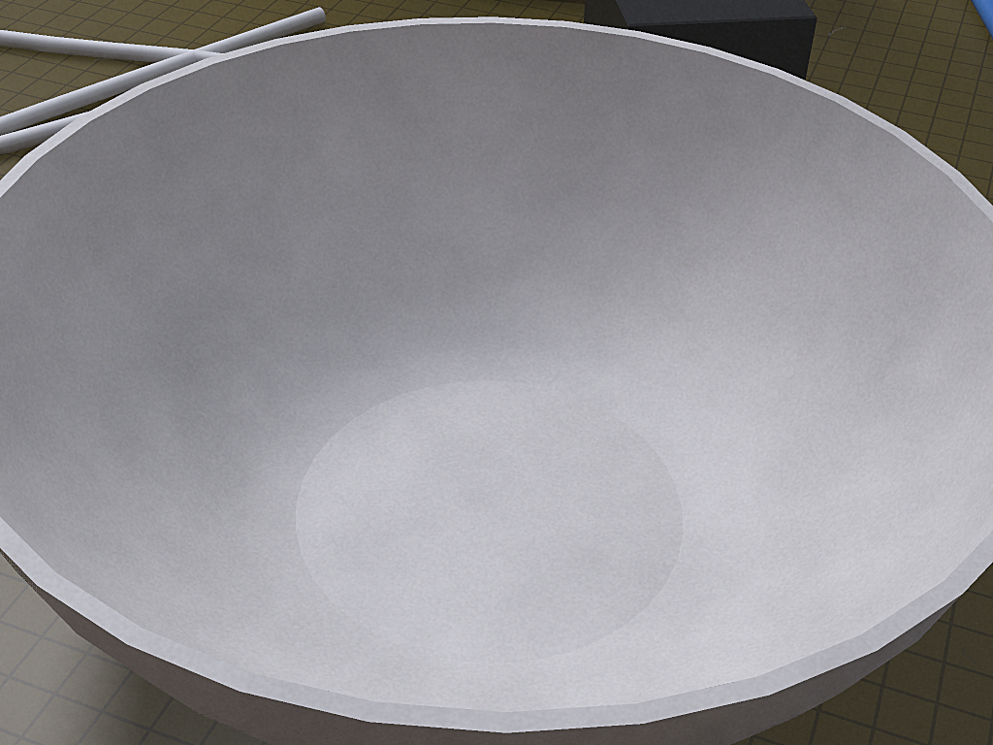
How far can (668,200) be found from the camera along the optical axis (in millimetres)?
312

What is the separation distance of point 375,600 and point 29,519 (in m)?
0.07

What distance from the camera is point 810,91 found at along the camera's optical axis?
289 millimetres

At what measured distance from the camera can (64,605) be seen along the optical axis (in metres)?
0.18

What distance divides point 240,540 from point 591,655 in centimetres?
7.2

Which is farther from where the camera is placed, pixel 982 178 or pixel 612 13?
pixel 982 178

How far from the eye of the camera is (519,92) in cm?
31.5

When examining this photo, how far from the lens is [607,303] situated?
1.030 ft

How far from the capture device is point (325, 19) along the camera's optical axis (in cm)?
44.7

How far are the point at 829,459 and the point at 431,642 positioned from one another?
0.285 feet

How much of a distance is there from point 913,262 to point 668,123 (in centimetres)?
6.8

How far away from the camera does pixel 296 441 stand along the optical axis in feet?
0.95

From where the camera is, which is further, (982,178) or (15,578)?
(982,178)

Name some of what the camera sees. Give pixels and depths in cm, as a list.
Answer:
- bowl [494,386]: 30.6 cm

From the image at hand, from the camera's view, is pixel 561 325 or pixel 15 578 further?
pixel 561 325

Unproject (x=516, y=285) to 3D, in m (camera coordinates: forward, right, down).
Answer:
(0.318, 0.005, -0.020)

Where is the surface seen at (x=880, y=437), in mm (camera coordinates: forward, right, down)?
(263, 74, 13)

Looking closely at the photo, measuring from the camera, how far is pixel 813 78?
1.406 feet
